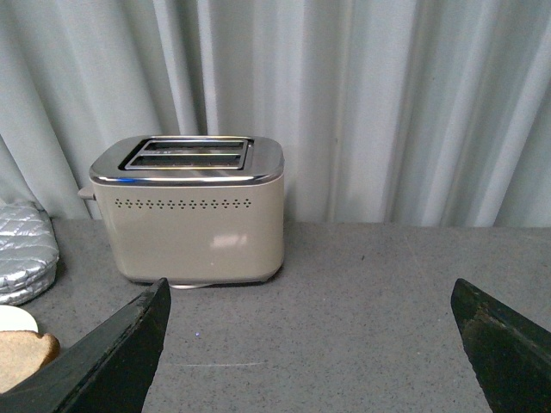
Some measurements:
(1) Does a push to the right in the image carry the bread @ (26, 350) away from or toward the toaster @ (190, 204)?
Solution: toward
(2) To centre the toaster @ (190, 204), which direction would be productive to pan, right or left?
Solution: left
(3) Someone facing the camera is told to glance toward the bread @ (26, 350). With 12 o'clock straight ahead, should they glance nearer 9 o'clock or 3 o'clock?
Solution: 3 o'clock
